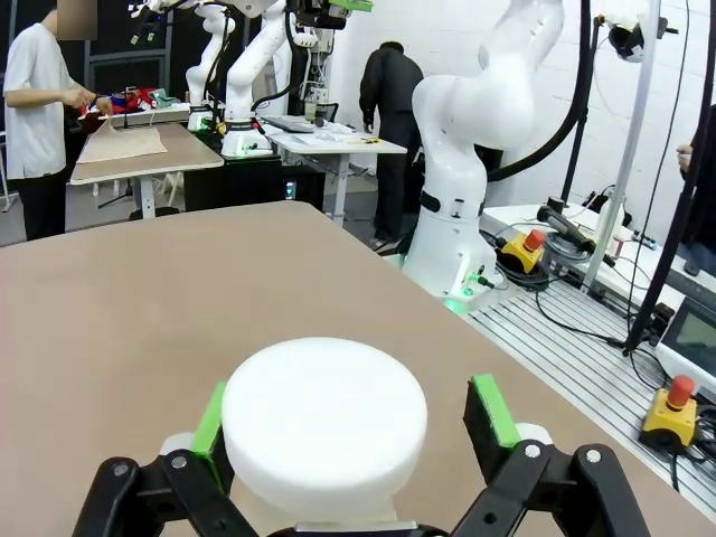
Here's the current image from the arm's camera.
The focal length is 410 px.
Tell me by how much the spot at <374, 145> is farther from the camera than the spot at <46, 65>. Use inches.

31.9 inches

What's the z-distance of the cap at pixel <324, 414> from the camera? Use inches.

3.8 inches

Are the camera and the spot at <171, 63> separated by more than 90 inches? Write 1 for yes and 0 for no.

1

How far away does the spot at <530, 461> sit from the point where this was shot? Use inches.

3.7 inches

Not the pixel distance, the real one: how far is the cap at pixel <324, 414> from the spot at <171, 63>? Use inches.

189.3 inches

